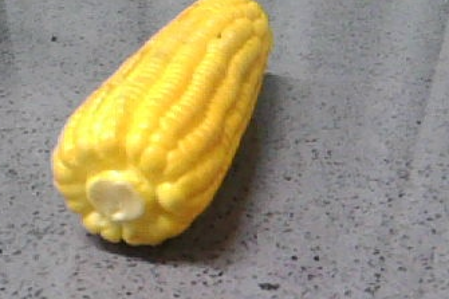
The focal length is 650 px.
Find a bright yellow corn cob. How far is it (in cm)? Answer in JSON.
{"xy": [166, 115], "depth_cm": 19.9}
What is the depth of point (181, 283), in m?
0.204
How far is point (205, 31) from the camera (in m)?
0.248
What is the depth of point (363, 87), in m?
0.335
